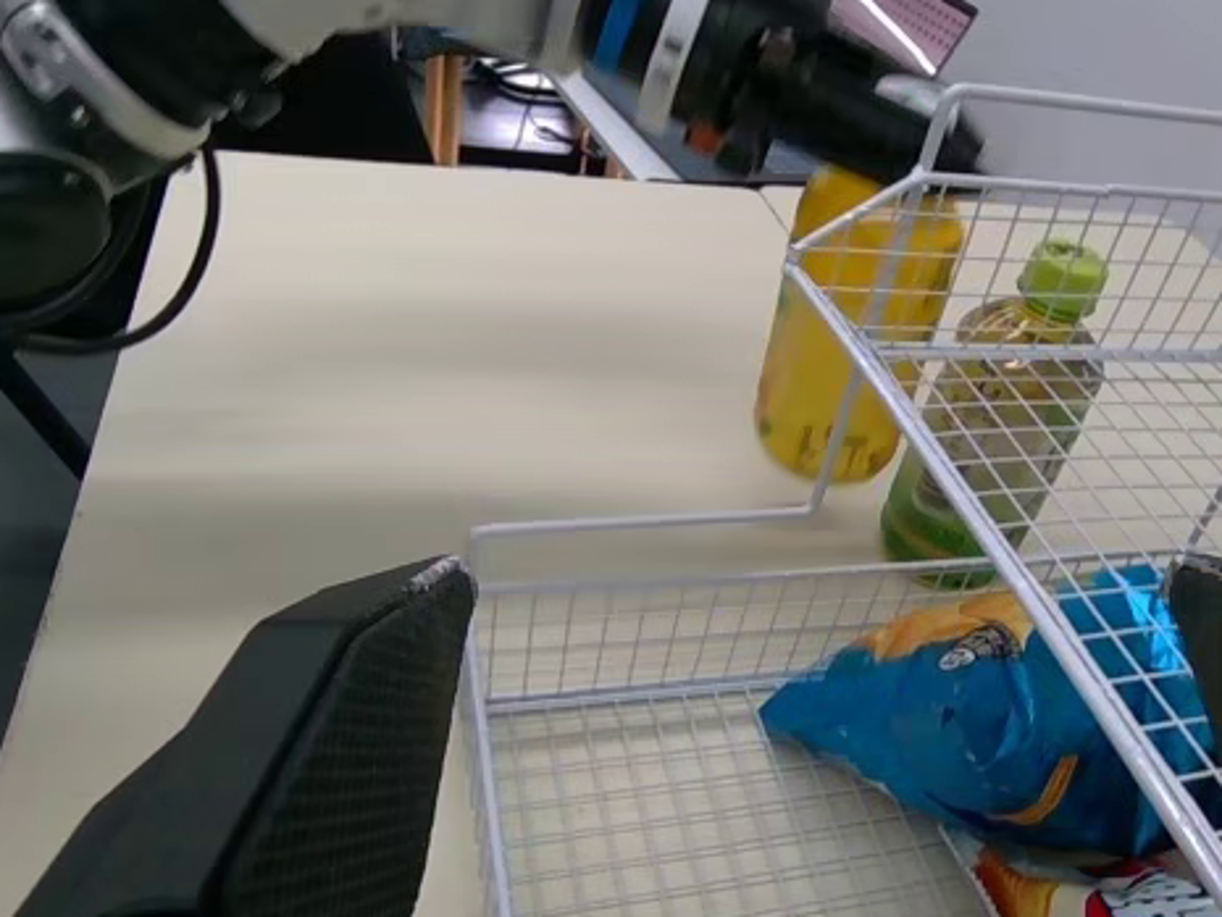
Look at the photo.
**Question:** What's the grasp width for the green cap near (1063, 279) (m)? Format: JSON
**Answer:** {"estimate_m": 0.028}

